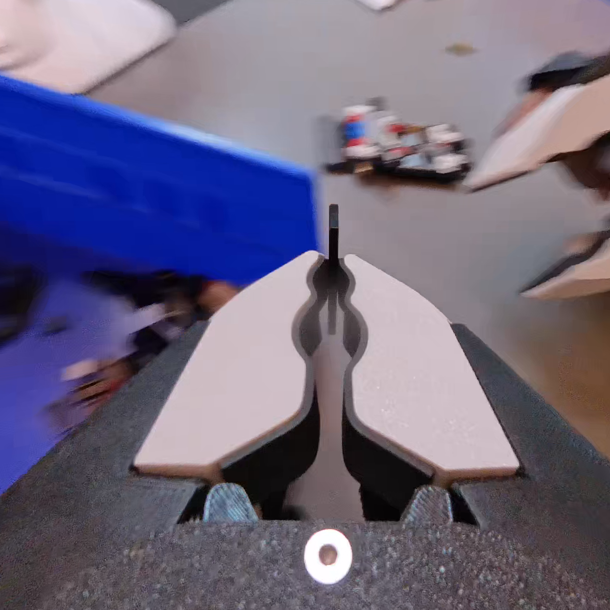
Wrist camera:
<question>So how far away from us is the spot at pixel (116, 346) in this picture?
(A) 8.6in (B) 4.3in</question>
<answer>(A) 8.6in</answer>
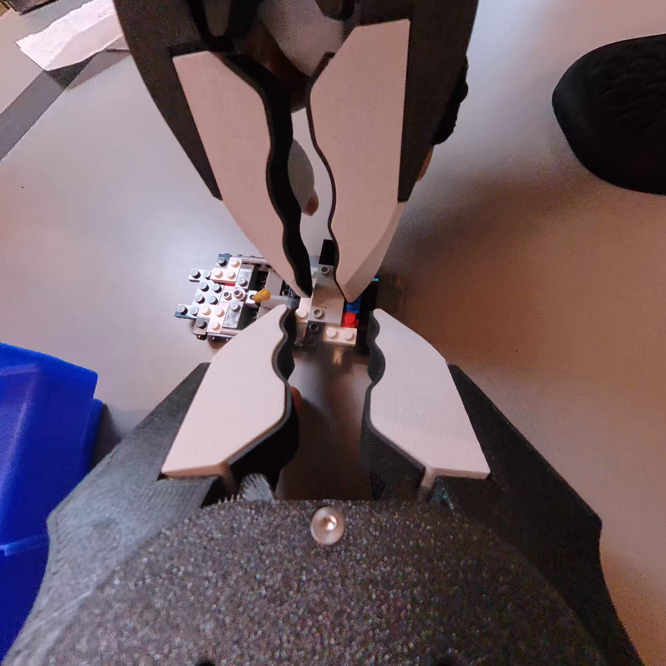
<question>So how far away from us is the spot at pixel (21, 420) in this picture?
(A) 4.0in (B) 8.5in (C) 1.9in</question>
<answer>(A) 4.0in</answer>
